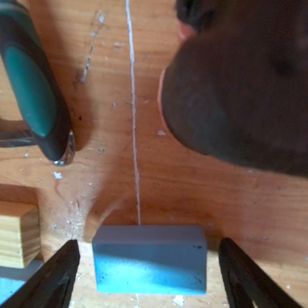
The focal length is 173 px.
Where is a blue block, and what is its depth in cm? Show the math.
Pixel: (148, 259)
Edges: (93, 260), (206, 260)
Size in the image = 206 - 93 = 113 px
Real size ≈ 5.6 cm
Distance = focal length * real size / size in the image = 173 * 5.6 / 113 = 8.6 cm
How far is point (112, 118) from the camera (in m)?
0.090
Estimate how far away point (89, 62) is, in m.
0.086
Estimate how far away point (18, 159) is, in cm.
9.9
